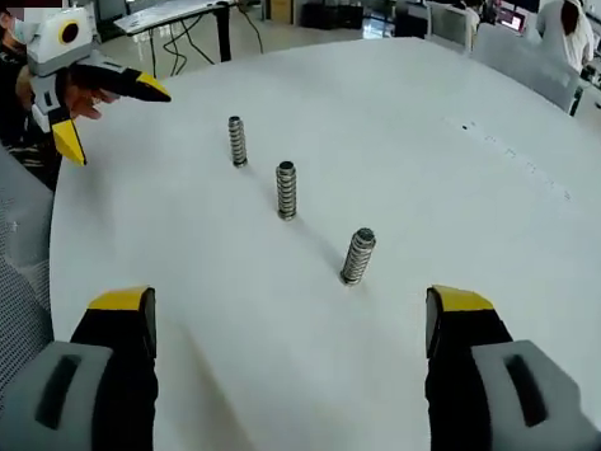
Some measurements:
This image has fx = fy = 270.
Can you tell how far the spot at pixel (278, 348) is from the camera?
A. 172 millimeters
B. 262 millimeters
A.
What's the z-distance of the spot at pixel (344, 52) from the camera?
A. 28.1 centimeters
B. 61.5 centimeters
B.
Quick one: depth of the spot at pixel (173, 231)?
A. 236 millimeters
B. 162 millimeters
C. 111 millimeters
A.
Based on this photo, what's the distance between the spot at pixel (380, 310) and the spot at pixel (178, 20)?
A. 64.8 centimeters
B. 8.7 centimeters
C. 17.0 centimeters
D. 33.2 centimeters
A.
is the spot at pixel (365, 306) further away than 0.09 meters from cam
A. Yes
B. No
A.
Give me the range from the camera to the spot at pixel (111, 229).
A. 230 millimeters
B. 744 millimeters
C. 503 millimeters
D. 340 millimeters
A.
